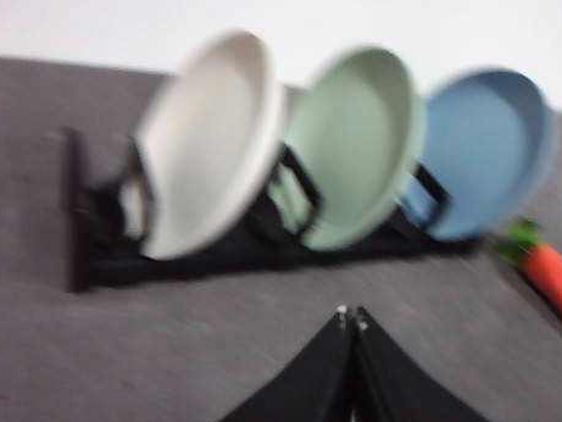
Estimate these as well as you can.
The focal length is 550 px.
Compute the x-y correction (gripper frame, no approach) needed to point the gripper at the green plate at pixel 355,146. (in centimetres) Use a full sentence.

It's 0.4cm to the right and 5.2cm down in the gripper's frame.

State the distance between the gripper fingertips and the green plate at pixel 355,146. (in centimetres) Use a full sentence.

From the end effector fingertips to the green plate at pixel 355,146 it is 40.1cm.

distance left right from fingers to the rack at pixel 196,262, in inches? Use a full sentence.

The left/right displacement of the rack at pixel 196,262 relative to the tool tip is 5.0in to the left.

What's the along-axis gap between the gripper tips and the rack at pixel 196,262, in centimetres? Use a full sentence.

Looking down the gripper's axis, the fingertips are behind the rack at pixel 196,262 by 29.8cm.

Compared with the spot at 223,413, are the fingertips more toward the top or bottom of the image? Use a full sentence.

The fingertips are nearer the top of the image than the spot at 223,413.

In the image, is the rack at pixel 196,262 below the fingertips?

No.

